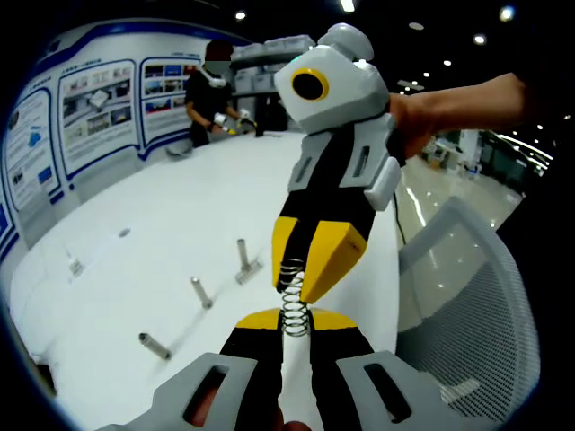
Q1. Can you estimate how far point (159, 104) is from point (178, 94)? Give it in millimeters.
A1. 310 millimeters

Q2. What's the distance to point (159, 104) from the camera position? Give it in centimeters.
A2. 153.1 centimeters

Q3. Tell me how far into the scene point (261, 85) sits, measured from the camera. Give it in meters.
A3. 2.119 meters

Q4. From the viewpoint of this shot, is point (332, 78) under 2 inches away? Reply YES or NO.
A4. NO

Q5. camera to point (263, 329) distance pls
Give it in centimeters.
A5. 7.8 centimeters

